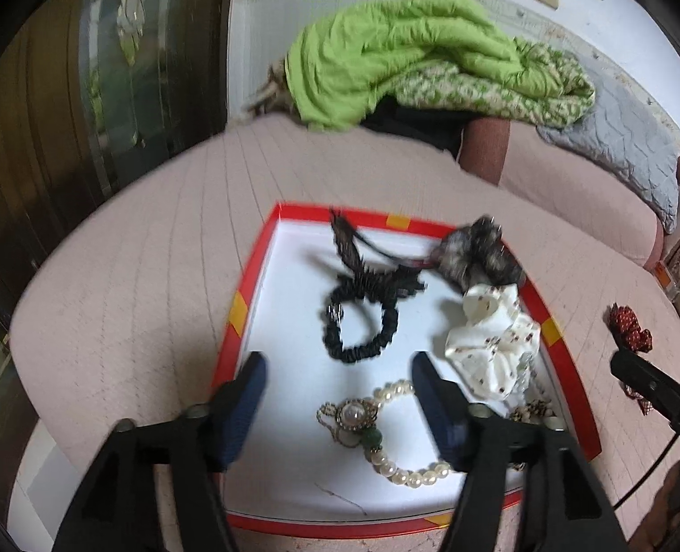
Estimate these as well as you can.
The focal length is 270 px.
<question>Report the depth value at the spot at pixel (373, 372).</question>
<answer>16.5 cm</answer>
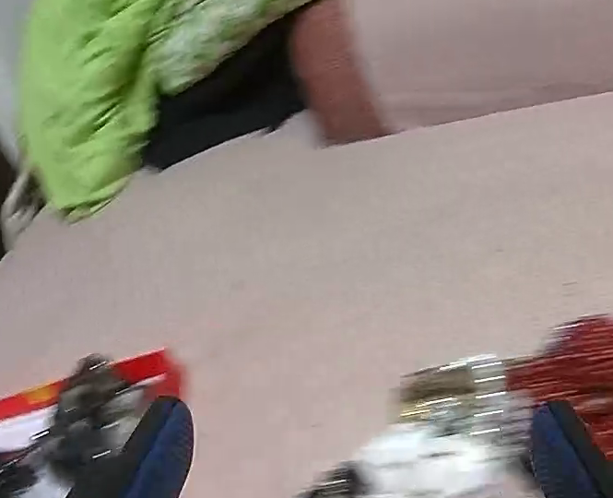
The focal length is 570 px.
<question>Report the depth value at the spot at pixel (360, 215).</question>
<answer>47.6 cm</answer>
